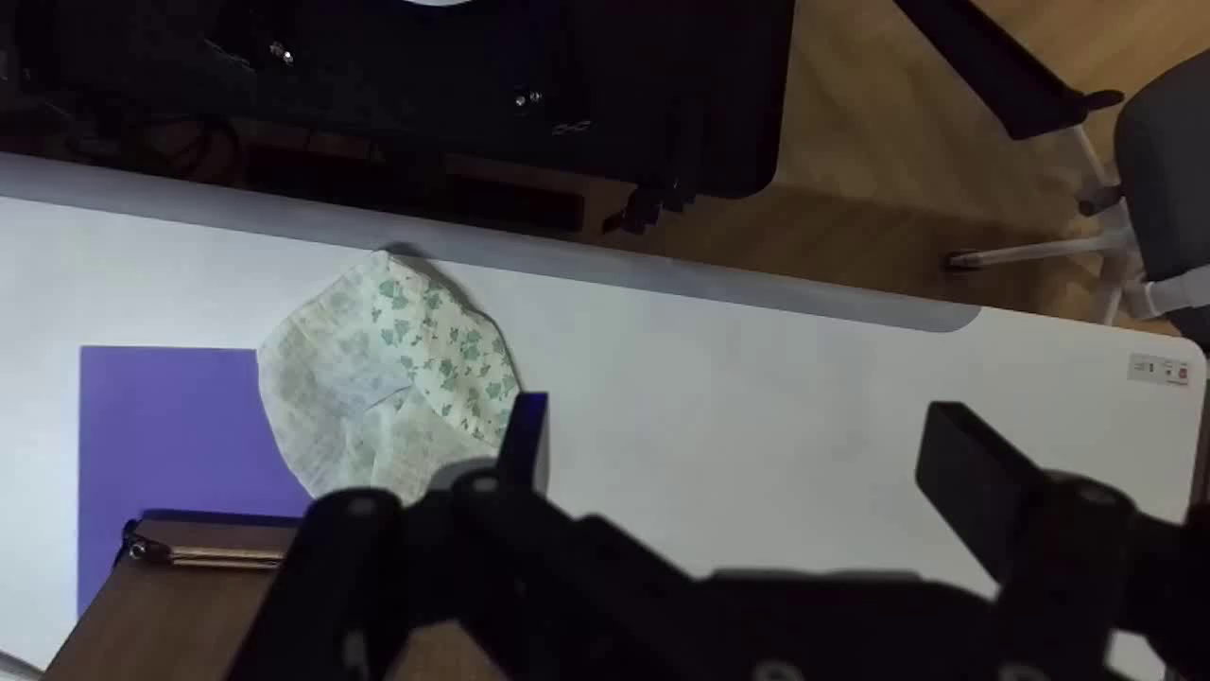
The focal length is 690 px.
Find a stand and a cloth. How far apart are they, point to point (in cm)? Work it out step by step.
Stand: pixel (181, 606), depth: about 49.3 cm
Cloth: pixel (378, 378), depth: about 58.4 cm
Difference in the image plane: about 19.2 cm
Depth difference = 58.4 - 49.3 = 9.1 cm
Total distance = sqrt(difference in the image plane^2 + depth difference^2) = sqrt(19.2^2 + 9.1^2) = 21.2 cm
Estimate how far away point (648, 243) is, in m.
1.353
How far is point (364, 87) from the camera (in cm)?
55.6
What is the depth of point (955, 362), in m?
0.727
